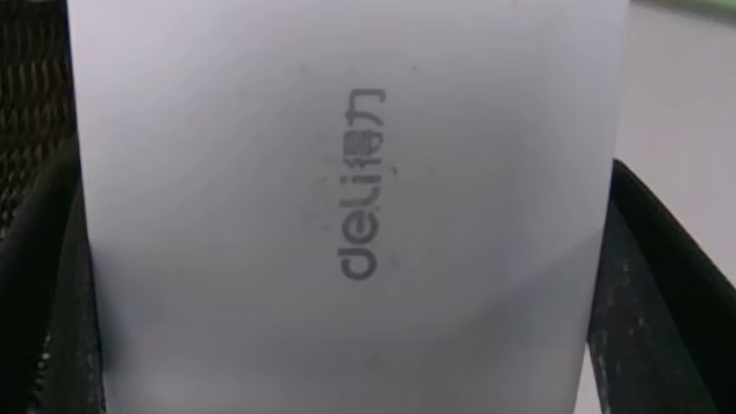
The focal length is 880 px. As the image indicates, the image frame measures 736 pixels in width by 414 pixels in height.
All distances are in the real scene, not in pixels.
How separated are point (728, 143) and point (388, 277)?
0.215 meters

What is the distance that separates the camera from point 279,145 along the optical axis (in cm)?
10.4

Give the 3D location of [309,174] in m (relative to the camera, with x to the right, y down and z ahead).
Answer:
(-0.007, -0.004, 0.106)

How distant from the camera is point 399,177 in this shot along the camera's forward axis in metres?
0.108

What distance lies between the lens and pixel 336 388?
118 mm

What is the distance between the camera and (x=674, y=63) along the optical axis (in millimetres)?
295

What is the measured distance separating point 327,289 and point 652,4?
21.8cm

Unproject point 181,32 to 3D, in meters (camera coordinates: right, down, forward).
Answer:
(-0.021, -0.020, 0.098)

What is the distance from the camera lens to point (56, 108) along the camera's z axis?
0.391 metres

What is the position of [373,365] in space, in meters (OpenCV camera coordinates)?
(0.000, 0.021, 0.117)

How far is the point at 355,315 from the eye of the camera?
0.374 feet

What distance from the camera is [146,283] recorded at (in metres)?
0.109

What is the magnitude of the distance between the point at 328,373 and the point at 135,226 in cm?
3.2

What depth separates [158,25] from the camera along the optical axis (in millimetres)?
97

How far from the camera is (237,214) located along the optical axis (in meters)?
0.107
